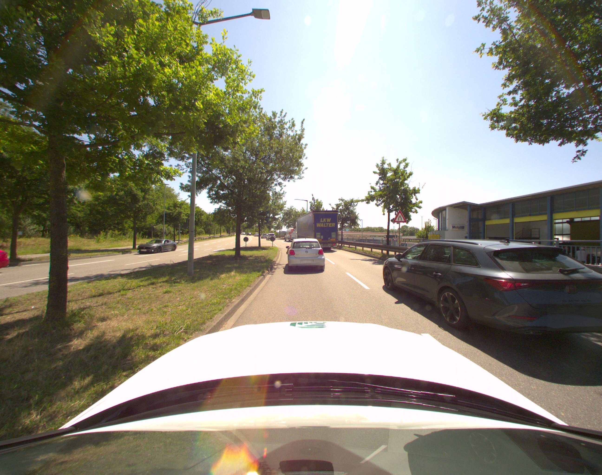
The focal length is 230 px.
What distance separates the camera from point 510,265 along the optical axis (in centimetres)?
301

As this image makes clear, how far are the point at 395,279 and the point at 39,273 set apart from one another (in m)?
15.1

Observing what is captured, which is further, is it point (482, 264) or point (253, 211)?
point (253, 211)

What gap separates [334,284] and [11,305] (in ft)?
24.2

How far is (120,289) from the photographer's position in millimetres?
6170

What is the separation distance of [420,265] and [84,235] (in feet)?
154

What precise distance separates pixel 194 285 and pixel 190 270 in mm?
1764

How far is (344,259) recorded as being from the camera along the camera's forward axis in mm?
14430

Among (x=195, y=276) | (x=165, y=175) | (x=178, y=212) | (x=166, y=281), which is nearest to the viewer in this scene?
(x=165, y=175)

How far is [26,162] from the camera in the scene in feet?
14.2

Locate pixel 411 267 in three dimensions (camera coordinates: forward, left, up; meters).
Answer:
(5.02, -2.37, -0.70)

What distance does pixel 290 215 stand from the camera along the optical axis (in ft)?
206

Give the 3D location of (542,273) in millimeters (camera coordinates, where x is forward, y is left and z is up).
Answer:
(2873, -3032, -476)

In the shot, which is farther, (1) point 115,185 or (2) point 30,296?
(2) point 30,296

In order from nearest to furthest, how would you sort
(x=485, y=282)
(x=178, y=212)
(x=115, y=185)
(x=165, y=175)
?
(x=485, y=282) < (x=165, y=175) < (x=115, y=185) < (x=178, y=212)

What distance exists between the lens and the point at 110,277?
7.92 metres

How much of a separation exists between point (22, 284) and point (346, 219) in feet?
80.3

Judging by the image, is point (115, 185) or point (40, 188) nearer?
point (115, 185)

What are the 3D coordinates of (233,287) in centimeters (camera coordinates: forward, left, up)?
(601, 191, -135)

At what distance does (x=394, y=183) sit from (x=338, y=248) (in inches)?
460

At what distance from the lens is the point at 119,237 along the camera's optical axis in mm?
33682

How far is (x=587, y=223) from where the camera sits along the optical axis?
24.0 metres

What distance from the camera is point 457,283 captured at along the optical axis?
3.59m
